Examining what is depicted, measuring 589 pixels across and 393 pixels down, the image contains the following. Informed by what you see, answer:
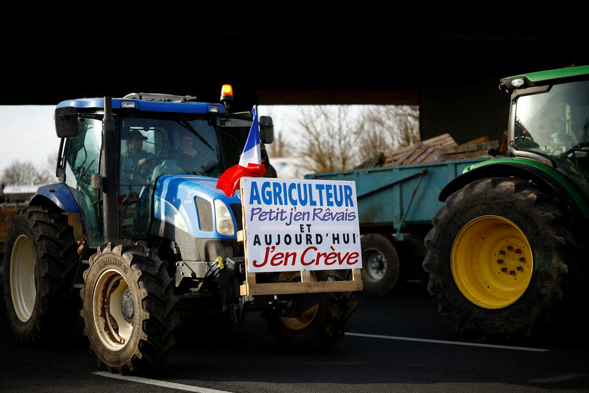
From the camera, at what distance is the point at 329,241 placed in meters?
6.37

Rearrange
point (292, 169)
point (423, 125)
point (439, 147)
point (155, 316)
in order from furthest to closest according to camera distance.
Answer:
1. point (292, 169)
2. point (423, 125)
3. point (439, 147)
4. point (155, 316)

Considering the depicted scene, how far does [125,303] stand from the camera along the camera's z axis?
613cm

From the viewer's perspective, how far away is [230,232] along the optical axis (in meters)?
6.34

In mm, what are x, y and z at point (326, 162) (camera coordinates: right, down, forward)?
(1759, -1886, 39607)

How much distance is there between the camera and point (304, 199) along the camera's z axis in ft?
20.7

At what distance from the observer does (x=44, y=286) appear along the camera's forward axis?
281 inches

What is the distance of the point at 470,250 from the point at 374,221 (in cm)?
495

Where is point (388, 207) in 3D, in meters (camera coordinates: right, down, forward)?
(1.65, 0.20, 12.47)

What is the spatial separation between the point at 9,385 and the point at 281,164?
49.0 metres

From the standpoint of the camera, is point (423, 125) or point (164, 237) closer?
point (164, 237)

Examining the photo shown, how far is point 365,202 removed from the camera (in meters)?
12.9

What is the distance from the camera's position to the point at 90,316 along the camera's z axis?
6292 millimetres

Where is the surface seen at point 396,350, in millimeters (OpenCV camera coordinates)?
(1036, 1561, 7174)

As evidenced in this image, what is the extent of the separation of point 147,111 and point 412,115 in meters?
30.8

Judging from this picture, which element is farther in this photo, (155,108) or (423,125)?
(423,125)

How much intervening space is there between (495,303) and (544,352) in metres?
0.75

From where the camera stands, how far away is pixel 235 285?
6147 mm

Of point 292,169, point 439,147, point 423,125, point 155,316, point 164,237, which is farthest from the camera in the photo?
point 292,169

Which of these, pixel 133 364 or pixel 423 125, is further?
pixel 423 125

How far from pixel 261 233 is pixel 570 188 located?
130 inches

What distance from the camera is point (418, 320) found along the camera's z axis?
9.36 m

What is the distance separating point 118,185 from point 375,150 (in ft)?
110
